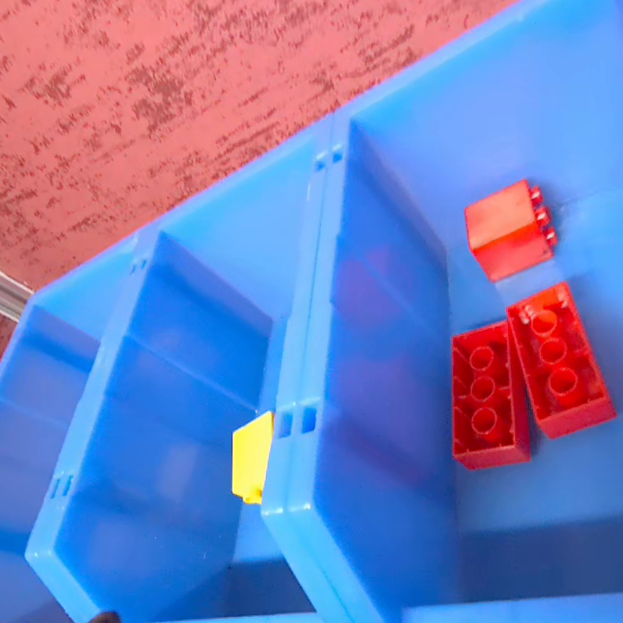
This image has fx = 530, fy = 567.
Hey, can you tell me if the red lego at (569,393) is wider than 2.9 in? Answer: no
Toward which side of the image, left or right, must the red lego at (569,393) move to be horizontally centred? Answer: left
